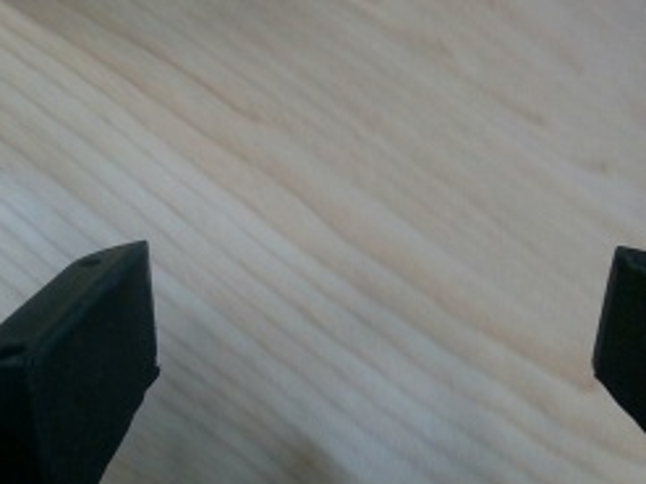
[request] Is point (299, 3) out past 10cm from the camera? True or false?
[reply] true
[request] Depth-wise, how much farther is point (189, 56) than point (64, 446)? Answer in cm.
[reply] about 10.6cm
[request] Depth reading at point (95, 40)? Answer in cm.
[reply] about 15.9cm
[request] Point (215, 202) is it farther from camera than point (391, 142)? True or false?
[reply] false
[request] Kindly provide the distance between point (370, 160) and point (391, 142). Answer in cm.
[reply] about 1.4cm
[request] Determine the distance from point (299, 3) to point (95, 40). Answer in cm.
[reply] about 7.8cm
[request] What depth would a depth sensor at the camera report for point (370, 160)? Answer in cm.
[reply] about 18.0cm
